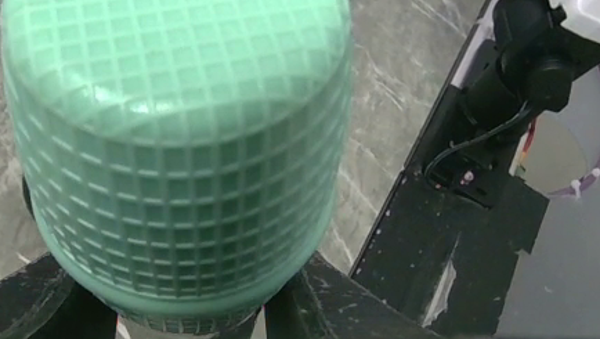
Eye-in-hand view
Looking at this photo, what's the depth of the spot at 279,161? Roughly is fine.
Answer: The estimated depth of the spot at 279,161 from the camera is 6cm.
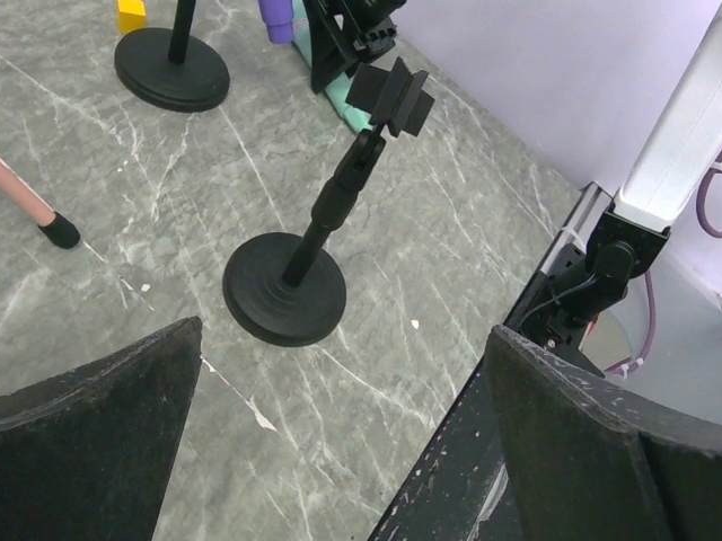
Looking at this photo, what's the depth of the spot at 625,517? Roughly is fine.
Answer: The estimated depth of the spot at 625,517 from the camera is 7cm.
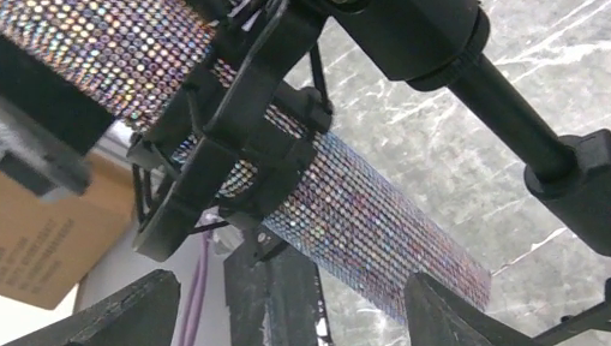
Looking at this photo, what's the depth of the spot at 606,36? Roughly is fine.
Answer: The estimated depth of the spot at 606,36 from the camera is 35cm.
